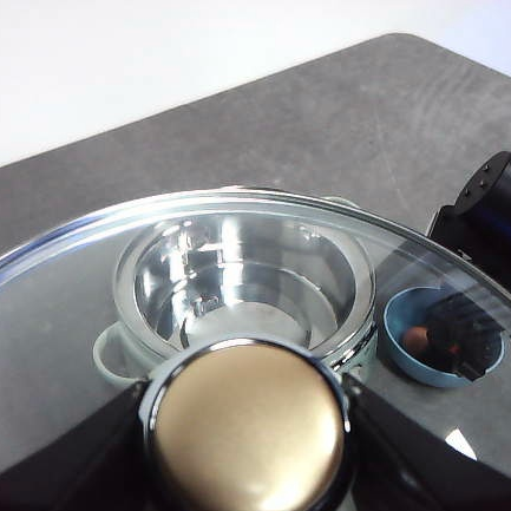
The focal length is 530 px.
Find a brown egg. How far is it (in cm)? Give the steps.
Position in the image: (414, 336)
Edge pixels: (405, 350), (426, 329)
Span in pixels = sqrt((426 - 405)^2 + (350 - 329)^2) = 30 px
Actual span: about 2.9 cm
Depth = focal length * actual span / span in pixels = 530 * 2.9 / 30 = 51.2 cm
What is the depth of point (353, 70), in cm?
102.7
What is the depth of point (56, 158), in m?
0.842
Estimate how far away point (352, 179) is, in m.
0.788
